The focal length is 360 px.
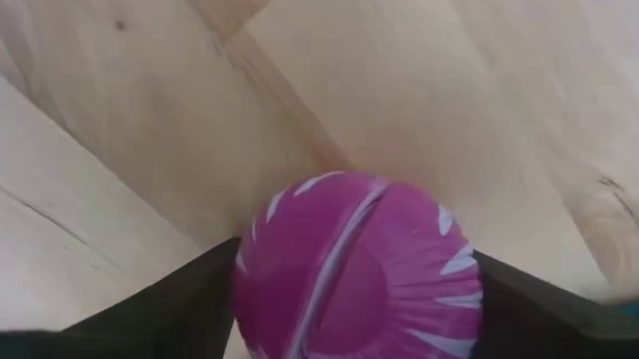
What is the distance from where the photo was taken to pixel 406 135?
89 millimetres

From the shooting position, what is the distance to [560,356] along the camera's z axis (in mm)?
62

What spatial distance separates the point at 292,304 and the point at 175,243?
4.2cm

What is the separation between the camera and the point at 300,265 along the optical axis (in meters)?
0.076

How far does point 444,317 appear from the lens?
0.246ft

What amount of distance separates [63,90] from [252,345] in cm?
7.2

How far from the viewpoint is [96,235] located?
9.7 centimetres

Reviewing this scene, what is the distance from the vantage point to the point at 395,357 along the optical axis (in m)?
0.074

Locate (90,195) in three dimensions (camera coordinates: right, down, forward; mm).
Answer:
(-59, 4, 91)

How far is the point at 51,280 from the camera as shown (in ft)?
0.335

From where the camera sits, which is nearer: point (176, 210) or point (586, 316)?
point (586, 316)

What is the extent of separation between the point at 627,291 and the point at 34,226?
0.176 m

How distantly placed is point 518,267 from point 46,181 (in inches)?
5.21

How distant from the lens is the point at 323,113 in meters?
0.086

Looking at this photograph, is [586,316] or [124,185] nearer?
[586,316]

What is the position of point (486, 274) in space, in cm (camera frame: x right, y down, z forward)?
(3.8, 2.2, 8.2)

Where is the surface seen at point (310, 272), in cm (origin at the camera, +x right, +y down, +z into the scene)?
(-0.2, 2.0, 7.5)

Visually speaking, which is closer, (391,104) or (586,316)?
(586,316)

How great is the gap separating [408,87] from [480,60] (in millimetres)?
17

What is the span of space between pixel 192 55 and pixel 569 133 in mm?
92

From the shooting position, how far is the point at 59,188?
90 millimetres
